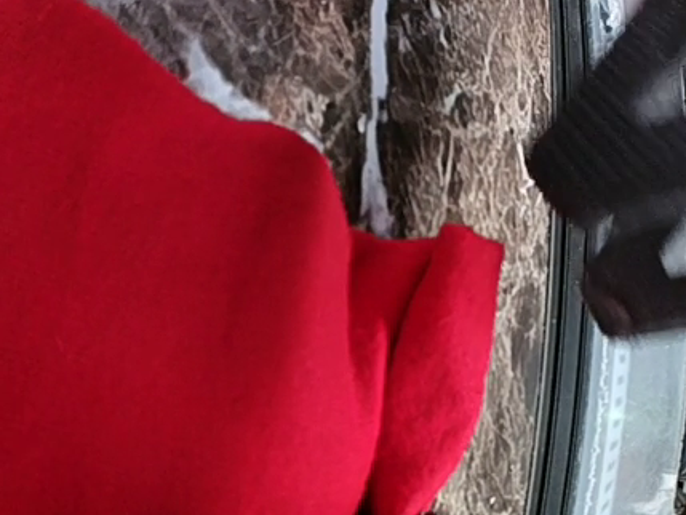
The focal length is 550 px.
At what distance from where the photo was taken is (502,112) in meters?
0.147

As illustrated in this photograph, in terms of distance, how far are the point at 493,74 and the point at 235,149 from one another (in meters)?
0.103

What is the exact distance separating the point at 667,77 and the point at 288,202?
52 millimetres

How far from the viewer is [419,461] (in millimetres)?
86

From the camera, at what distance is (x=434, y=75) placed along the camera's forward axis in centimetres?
11.9

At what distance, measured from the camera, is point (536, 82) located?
0.170m

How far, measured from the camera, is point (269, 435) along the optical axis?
0.066 metres

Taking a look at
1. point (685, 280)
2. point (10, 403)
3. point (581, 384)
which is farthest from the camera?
point (581, 384)

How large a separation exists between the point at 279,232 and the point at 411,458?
4.5 cm

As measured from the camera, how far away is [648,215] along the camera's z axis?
0.057 metres

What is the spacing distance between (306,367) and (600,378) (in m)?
0.186

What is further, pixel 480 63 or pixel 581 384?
pixel 581 384

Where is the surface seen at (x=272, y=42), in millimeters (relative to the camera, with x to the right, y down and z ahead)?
(-12, -34, 83)

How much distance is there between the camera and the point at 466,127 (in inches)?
5.14

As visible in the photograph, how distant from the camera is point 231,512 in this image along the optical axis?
0.062 m

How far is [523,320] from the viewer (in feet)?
0.514

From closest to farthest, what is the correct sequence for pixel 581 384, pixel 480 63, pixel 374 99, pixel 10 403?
1. pixel 10 403
2. pixel 374 99
3. pixel 480 63
4. pixel 581 384

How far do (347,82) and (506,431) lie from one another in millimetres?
107

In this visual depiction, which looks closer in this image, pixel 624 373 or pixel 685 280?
pixel 685 280

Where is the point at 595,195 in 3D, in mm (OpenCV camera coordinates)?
(30, -7, 61)

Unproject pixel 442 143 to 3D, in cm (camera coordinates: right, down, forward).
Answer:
(2.2, -2.6, 12.1)

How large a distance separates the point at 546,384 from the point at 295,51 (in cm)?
13.8

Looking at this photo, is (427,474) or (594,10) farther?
(594,10)
